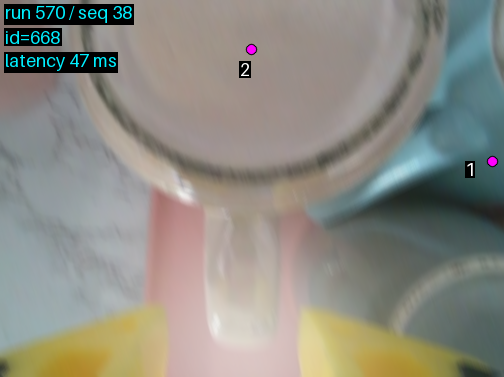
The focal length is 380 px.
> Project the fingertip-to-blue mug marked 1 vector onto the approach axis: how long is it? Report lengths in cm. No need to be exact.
approximately 2 cm
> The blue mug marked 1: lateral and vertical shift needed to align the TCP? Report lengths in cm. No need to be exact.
7 cm right / 3 cm up
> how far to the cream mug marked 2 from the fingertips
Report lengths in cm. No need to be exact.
approximately 6 cm
